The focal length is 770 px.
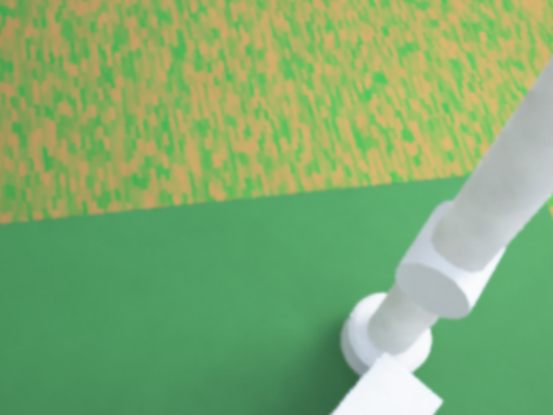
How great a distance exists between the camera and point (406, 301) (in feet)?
1.801

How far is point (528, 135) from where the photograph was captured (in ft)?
1.215

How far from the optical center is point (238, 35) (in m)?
1.670

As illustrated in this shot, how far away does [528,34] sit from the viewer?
181.5 centimetres

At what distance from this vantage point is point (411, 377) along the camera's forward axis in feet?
1.890

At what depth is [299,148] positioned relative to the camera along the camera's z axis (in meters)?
1.552

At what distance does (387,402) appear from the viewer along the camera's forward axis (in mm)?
564

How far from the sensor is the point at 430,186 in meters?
0.756
